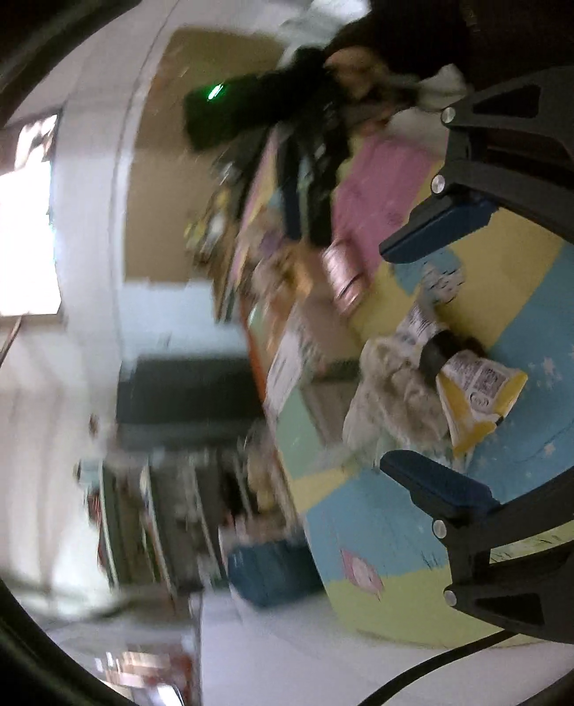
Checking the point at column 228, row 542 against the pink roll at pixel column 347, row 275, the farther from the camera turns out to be the point at column 228, row 542.
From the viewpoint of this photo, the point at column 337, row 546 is 11.9 inches away.
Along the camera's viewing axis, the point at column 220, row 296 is 52.6 inches out.
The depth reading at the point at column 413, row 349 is 6.7 inches.
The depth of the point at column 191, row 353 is 89.9 inches.
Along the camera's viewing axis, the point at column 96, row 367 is 76.6 inches out.
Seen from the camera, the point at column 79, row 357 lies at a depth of 70.5 inches.
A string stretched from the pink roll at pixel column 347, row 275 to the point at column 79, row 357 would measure 102.4 inches.
